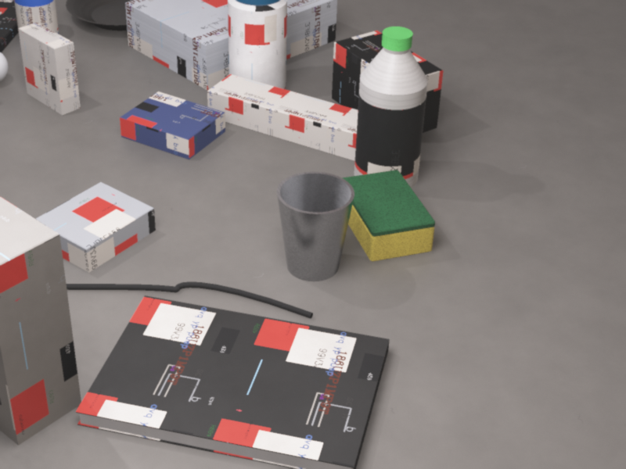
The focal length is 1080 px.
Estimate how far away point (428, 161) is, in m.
1.195
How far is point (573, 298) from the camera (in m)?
1.003
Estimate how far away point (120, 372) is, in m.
0.881
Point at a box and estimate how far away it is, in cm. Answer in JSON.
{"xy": [173, 125], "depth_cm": 119.0}
